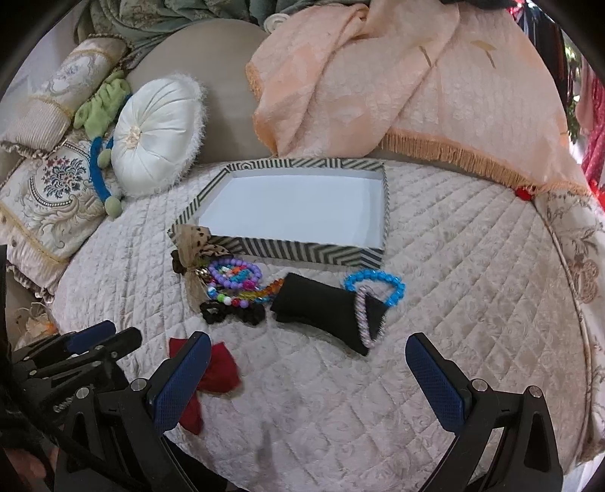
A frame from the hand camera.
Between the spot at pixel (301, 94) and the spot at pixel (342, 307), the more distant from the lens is the spot at pixel (301, 94).
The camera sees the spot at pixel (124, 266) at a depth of 35 cm.
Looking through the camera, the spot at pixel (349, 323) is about 20 cm away.
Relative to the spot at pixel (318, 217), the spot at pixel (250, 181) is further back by 11 cm.
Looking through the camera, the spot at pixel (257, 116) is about 44 cm away.
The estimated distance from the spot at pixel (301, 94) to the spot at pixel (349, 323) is 46 cm.
